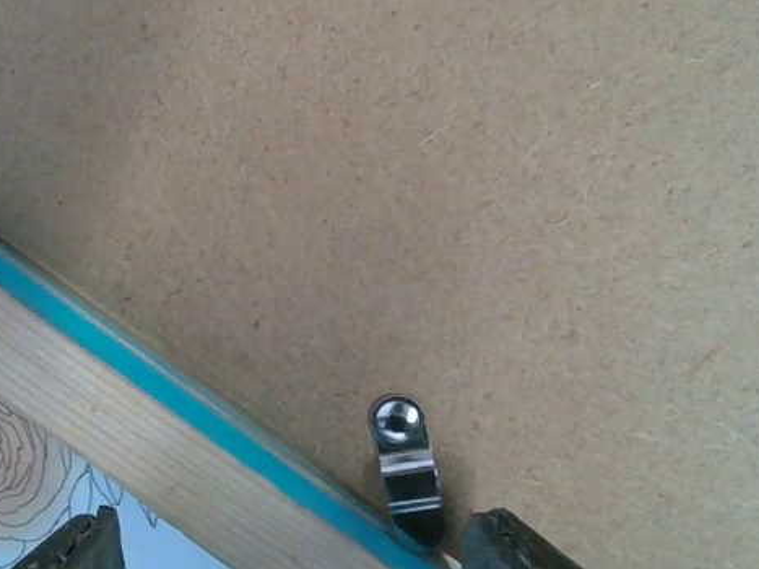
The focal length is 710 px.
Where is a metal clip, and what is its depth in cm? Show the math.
Location: (397, 415)
Edge pixels: (391, 396), (426, 548)
Span in pixels = sqrt((426 - 391)**2 + (548 - 396)**2) = 156 px
True span ~ 2.2 cm
Depth = focal length * true span / span in pixels = 710 * 2.2 / 156 = 10.0 cm
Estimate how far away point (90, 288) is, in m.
0.106
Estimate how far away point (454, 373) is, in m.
0.099
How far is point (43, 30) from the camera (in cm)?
10.1
